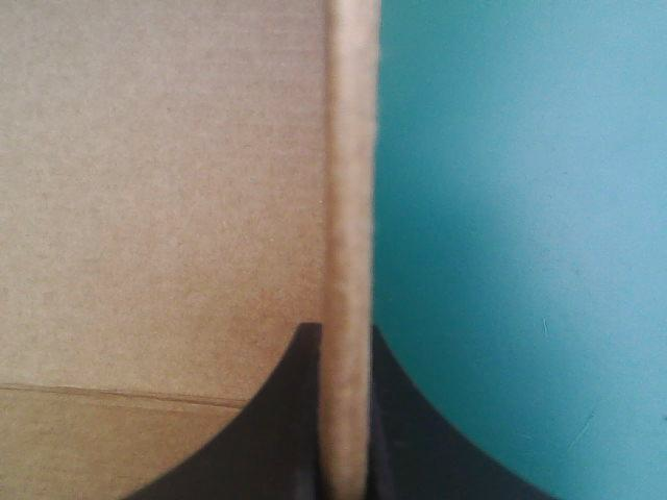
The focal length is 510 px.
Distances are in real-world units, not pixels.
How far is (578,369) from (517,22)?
0.224 m

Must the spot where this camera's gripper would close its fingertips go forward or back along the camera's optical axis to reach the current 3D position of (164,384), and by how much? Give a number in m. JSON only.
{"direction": "forward", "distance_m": 0.042}

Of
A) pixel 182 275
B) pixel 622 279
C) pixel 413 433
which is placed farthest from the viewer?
pixel 622 279

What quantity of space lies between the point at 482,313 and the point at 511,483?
0.889ft

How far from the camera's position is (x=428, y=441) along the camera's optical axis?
0.074 m

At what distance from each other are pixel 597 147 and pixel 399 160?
122mm

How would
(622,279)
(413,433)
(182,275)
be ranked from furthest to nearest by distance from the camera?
(622,279) > (182,275) > (413,433)

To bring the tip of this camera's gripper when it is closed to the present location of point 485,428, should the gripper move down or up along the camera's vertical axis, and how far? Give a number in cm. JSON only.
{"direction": "down", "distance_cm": 9.0}

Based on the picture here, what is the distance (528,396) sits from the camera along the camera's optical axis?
12.05 inches

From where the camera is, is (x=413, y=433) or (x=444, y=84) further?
(x=444, y=84)

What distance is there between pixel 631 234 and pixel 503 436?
14.0 cm

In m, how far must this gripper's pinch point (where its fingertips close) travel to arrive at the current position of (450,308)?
0.222

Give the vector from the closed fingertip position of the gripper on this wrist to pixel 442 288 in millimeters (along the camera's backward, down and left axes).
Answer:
(-212, 8, -70)

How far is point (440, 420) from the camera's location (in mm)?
81

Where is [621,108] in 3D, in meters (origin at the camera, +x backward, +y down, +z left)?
(-0.315, -0.071, -0.175)

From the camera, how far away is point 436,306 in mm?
334

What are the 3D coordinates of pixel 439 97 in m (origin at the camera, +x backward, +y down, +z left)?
(-0.357, -0.089, -0.074)

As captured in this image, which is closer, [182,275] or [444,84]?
[182,275]

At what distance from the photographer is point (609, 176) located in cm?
31.1

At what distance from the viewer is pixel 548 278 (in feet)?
1.027

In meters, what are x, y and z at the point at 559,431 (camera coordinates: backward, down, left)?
(-0.297, 0.118, -0.130)

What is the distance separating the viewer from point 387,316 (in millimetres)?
344

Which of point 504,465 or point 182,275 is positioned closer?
point 182,275

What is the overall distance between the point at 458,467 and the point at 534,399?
268mm

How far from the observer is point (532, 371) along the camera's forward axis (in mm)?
308

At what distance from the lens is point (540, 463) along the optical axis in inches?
11.72

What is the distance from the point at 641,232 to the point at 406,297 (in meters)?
0.142
